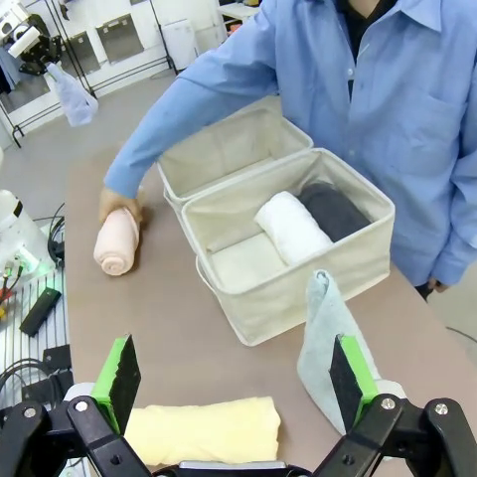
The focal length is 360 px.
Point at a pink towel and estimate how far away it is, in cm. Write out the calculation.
Position in the image: (117, 242)
Endpoints: (97, 236), (136, 246)
Size in the image = √((136 - 97)² + (246 - 236)²) = 40 px
Physical size ≈ 8.1 cm
Depth = focal length × physical size / size in the image = 360 × 8.1 / 40 = 72.9 cm
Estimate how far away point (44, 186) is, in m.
2.804
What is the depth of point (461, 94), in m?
0.396
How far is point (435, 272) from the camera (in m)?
0.630
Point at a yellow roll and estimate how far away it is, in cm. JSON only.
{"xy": [230, 432], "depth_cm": 39.9}
